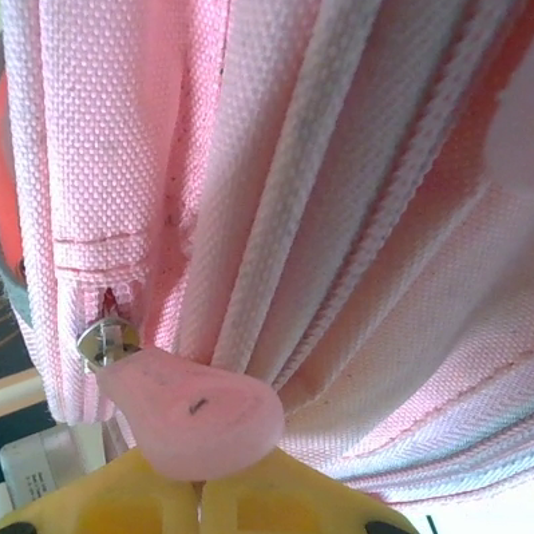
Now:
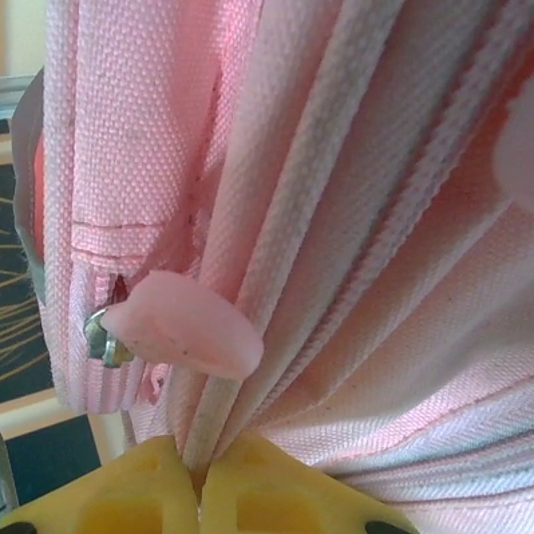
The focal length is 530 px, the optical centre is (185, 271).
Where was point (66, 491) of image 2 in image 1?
on the gripper
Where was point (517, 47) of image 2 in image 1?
moved
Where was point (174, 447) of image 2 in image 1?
moved
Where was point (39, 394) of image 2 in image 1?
out of view
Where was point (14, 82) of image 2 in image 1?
out of view
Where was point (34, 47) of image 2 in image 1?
out of view
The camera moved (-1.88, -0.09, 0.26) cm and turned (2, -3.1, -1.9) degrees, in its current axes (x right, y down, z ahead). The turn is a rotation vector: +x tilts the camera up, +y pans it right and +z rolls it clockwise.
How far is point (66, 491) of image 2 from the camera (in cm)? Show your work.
Match in image 1: it moves with the camera, so can't triangulate
Depth ≈ 7.1 cm
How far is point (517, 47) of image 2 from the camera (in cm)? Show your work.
Match in image 1: it moved, so can't triangulate
Depth ≈ 6.5 cm
